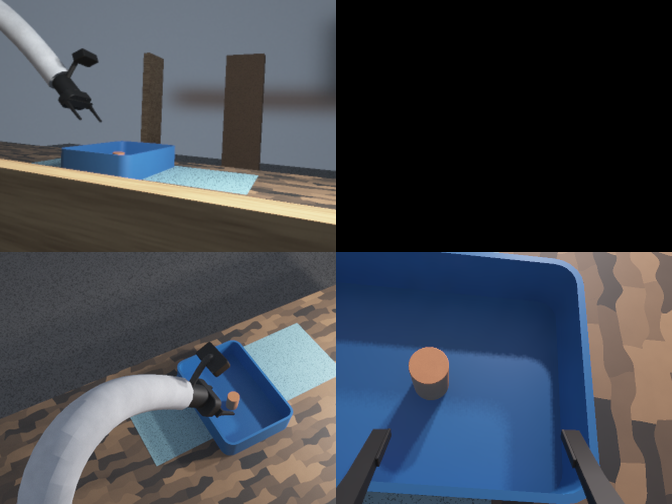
Tell me the distance from the camera to the bin at (354, 344). Give it in millimeters. Just the number.
291
What's the distance to the point at (384, 341) from the camera position (millimeters)? Just the number.
296
is the cylinder at (429, 373) behind the point at (383, 371) depth-wise
Write 1 for yes and 0 for no.
0
